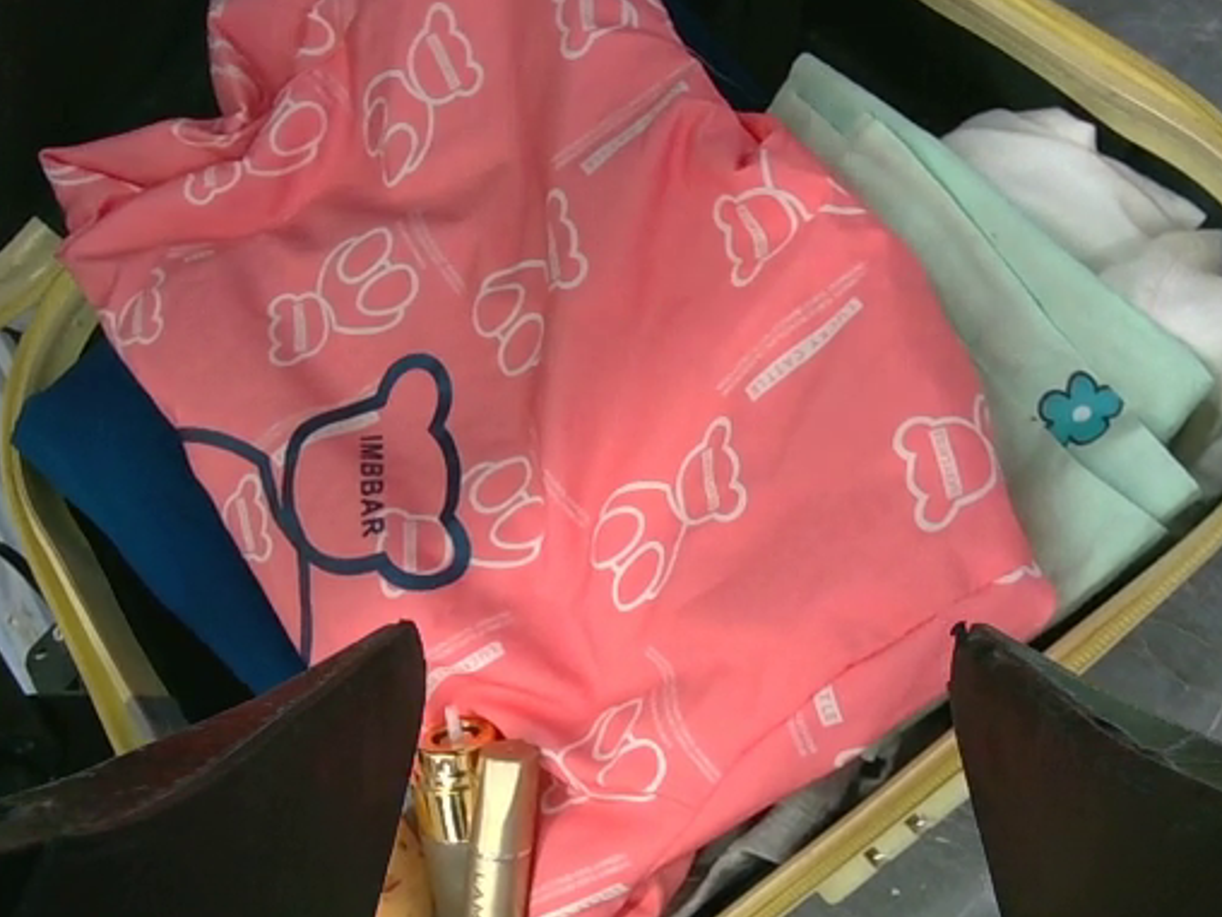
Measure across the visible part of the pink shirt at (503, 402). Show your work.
True span ≈ 24.2 cm
Endpoints: (262, 583), (819, 167)
Apparent span = √((819 - 262)² + (583 - 167)²) = 695 px
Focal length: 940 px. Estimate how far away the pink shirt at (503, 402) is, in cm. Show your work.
Distance = focal length × true span / apparent span = 940 × 24.2 / 695 = 32.7 cm
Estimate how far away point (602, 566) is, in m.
0.305
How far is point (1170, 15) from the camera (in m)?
0.391
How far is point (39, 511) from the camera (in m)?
0.397
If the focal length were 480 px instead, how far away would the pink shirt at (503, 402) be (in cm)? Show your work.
Distance = focal length × true span / apparent span = 480 × 24.2 / 695 = 16.7 cm
